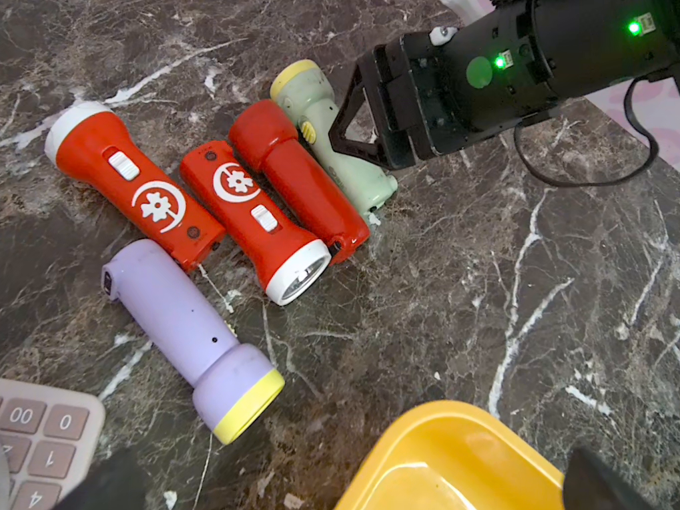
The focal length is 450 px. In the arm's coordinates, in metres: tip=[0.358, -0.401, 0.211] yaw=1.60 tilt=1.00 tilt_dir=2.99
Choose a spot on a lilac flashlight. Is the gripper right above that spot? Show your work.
Lilac flashlight: pixel (234, 380)
Going straight down, the gripper lands at: (262, 478)
Offset right in the image ≈ -0.023 m
Offset up in the image ≈ 0.043 m
Image right, in the arm's axes = (cos(yaw), sin(yaw)) = (cos(1.60), sin(1.60)) = (-0.029, 1.000)
Image up, in the arm's axes = (-sin(yaw), cos(yaw)) = (-1.000, -0.029)
Move = offset right × image right + offset up × image up = -0.023 × (-0.029, 1.000) + 0.043 × (-1.000, -0.029) = (-0.042, -0.024) m
New position = tip + move = (0.358, -0.401) + (-0.042, -0.024) = (0.316, -0.425) m
Length of the move = √((-0.042)² + (-0.024)²) = 0.048 m
Lined up (within 0.02 m)? 0.048 ≥ 0.02, so no
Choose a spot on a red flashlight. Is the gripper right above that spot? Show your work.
Red flashlight: pixel (265, 141)
Going straight down, the gripper lands at: (262, 478)
Offset right in the image ≈ -0.019 m
Offset up in the image ≈ 0.196 m
Image right, in the arm's axes = (cos(yaw), sin(yaw)) = (cos(1.60), sin(1.60)) = (-0.029, 1.000)
Image up, in the arm's axes = (-sin(yaw), cos(yaw)) = (-1.000, -0.029)
Move = offset right × image right + offset up × image up = -0.019 × (-0.029, 1.000) + 0.196 × (-1.000, -0.029) = (-0.195, -0.025) m
New position = tip + move = (0.358, -0.401) + (-0.195, -0.025) = (0.163, -0.426) m
Length of the move = √((-0.195)² + (-0.025)²) = 0.197 m
Lined up (within 0.02 m)? 0.197 ≥ 0.02, so no
